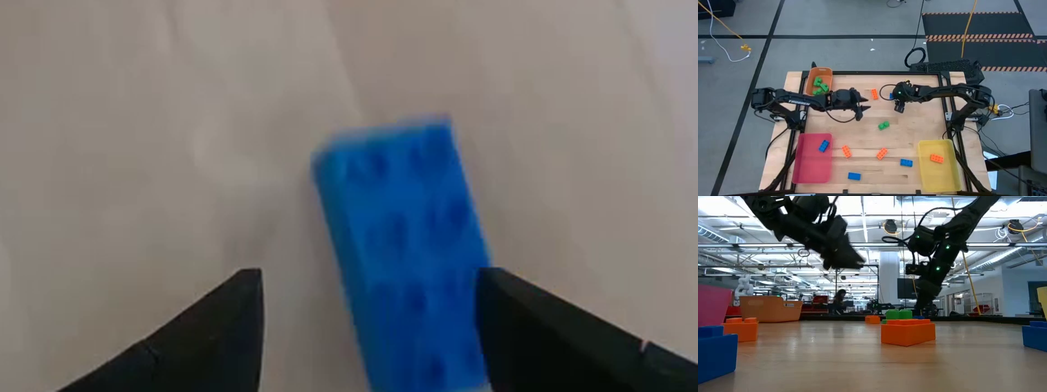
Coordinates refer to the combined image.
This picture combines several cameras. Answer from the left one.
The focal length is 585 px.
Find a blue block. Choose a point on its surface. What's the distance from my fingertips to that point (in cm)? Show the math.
Where the fingertips would meet: at (370, 290), depth ≈ 10.9 cm
Blue block: at (405, 261), depth ≈ 13.1 cm
Forward = object depth - fingertip depth = 13.1 - 10.9 = 2.2 cm
Right of the fingertips ≈ 1.0 cm
Down from the fingertips ≈ -0.3 cm
Distance = sqrt(forward^2 + right^2 + down^2) = sqrt(2.2^2 + 1.0^2 + (-0.3)^2) = 2.4 cm
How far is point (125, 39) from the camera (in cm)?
14.4
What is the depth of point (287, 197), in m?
0.147
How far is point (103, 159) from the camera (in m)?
0.138
